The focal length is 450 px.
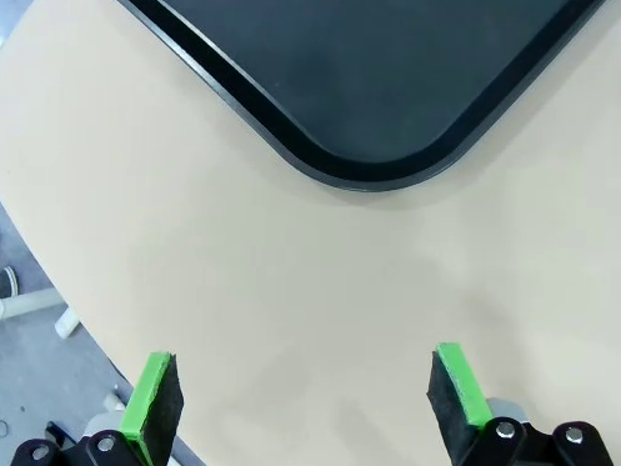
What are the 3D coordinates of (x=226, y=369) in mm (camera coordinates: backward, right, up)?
(-235, -45, -74)

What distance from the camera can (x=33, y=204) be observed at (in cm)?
26.1

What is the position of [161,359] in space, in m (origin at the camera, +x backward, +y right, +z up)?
(-0.125, -0.044, -0.037)

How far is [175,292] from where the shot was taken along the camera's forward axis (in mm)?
239

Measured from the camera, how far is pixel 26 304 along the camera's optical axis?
3.114ft

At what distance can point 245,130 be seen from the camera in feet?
0.75

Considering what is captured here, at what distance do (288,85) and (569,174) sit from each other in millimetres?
146

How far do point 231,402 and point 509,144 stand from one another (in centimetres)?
19.7

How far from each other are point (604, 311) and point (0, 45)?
190.5cm

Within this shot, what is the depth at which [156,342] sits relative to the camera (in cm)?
24.3

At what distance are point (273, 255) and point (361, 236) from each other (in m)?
0.05

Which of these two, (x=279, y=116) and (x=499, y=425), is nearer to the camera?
(x=499, y=425)

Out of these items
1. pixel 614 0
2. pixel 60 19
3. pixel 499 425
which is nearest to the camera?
pixel 499 425

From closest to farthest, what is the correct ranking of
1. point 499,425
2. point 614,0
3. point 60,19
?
point 499,425
point 614,0
point 60,19

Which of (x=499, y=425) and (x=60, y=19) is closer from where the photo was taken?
(x=499, y=425)

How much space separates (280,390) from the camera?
0.23 m

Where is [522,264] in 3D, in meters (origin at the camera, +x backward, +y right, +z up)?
(-0.201, 0.102, -0.015)

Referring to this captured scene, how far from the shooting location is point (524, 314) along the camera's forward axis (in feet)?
0.66

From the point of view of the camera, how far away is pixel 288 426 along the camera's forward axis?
22.9 centimetres

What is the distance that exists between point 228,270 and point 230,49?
11.7cm

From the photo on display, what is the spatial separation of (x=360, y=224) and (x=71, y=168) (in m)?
0.18

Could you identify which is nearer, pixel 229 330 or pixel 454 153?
pixel 454 153

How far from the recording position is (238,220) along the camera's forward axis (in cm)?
23.0
